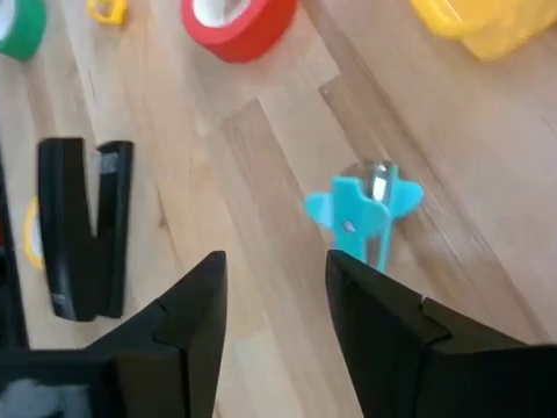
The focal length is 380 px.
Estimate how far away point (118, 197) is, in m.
0.25
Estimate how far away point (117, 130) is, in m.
0.27
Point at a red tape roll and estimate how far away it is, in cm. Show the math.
Location: (239, 41)
Opposite edges: (187, 31), (284, 31)
Apparent size = 284 - 187 = 97 px
Real size ≈ 5.2 cm
Distance from the camera = focal length × real size / apparent size = 380 × 5.2 / 97 = 20.4 cm
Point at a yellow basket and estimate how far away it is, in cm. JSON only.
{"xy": [491, 23], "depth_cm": 14.2}
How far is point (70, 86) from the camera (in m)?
0.32
